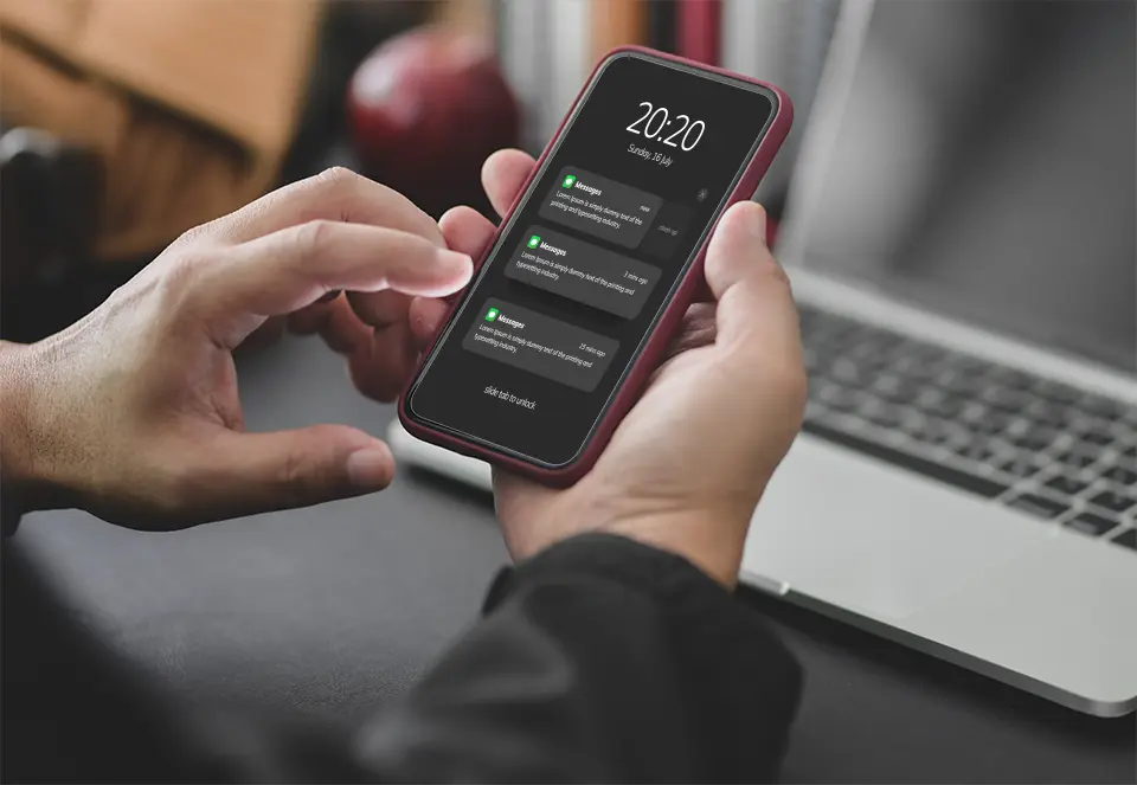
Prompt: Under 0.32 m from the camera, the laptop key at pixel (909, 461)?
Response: no

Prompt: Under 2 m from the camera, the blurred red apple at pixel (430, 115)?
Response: yes

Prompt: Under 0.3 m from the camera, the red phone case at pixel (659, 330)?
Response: no

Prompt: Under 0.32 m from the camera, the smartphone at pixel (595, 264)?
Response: no

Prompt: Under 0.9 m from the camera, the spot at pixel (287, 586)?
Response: yes

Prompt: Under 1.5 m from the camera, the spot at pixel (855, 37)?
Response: yes

